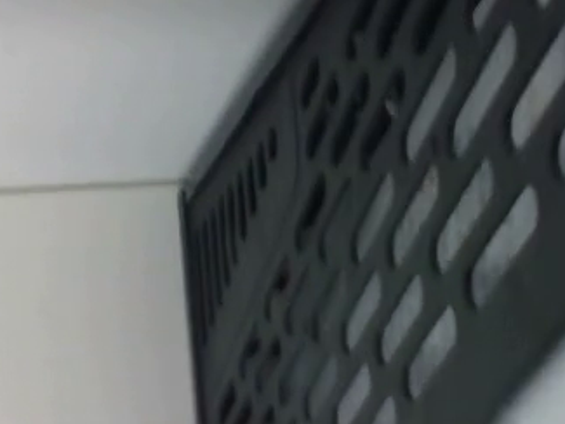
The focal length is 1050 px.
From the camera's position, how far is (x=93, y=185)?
414 mm

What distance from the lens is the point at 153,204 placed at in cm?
42.0

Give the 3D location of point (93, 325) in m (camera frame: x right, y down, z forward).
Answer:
(-0.070, 0.042, 0.397)

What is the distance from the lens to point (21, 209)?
40.3 centimetres

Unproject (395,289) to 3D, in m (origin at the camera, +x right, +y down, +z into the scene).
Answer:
(0.024, 0.016, 0.219)

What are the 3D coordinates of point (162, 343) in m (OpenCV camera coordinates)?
(-0.045, 0.050, 0.403)

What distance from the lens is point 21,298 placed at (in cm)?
39.2

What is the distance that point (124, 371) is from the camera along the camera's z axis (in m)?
0.395

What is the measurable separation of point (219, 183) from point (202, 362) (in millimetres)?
68

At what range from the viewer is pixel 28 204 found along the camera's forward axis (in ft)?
1.326

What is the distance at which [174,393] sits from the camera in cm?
39.8

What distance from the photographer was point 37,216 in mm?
404

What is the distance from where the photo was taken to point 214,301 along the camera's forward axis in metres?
0.365
